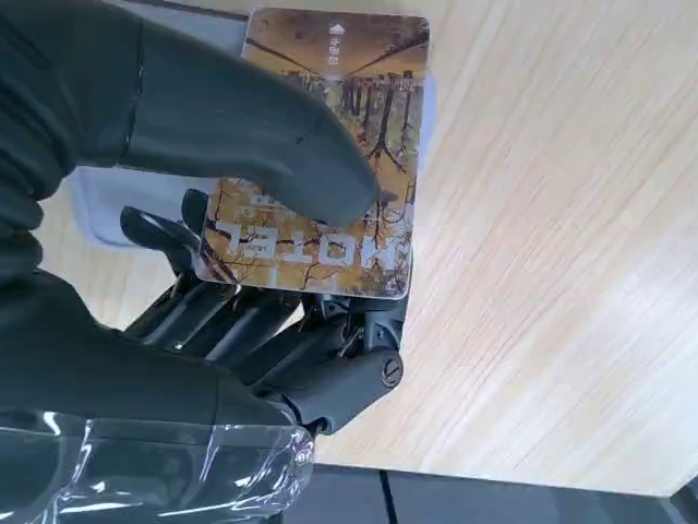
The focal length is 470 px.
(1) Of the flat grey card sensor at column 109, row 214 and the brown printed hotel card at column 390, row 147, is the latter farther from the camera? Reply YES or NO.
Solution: NO.
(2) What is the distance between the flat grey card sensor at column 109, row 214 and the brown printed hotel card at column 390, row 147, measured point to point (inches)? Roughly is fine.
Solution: 6in.
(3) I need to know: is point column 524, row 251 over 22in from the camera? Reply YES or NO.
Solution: NO.
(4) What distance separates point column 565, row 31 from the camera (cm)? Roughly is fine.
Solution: 18cm.
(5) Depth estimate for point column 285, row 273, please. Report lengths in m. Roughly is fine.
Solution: 0.12m.
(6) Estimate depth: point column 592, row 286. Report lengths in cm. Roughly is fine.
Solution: 26cm.
